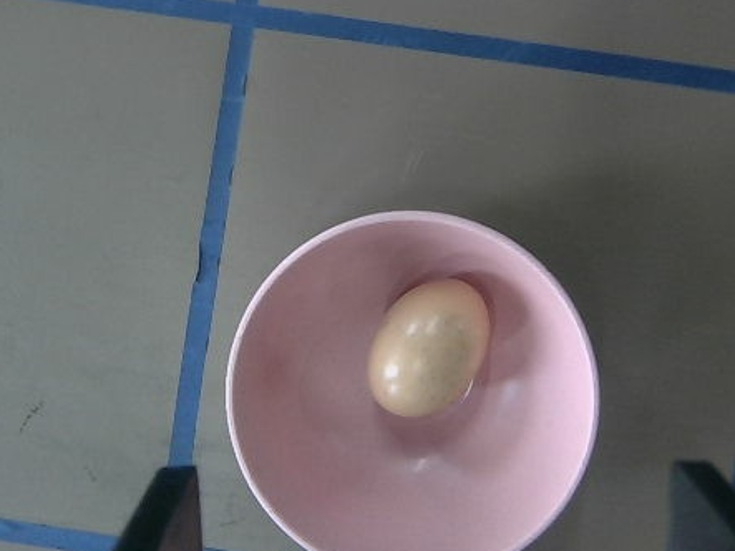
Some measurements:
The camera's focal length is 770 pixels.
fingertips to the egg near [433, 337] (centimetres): 13.7
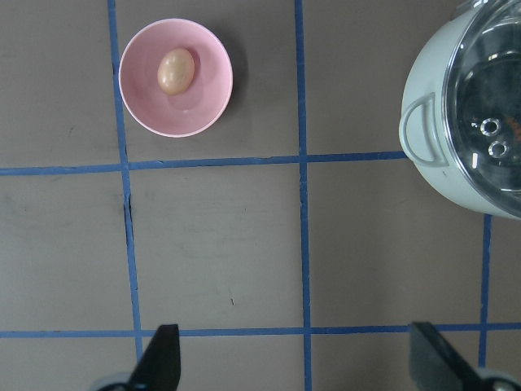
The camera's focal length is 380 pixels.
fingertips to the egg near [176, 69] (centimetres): 38.2
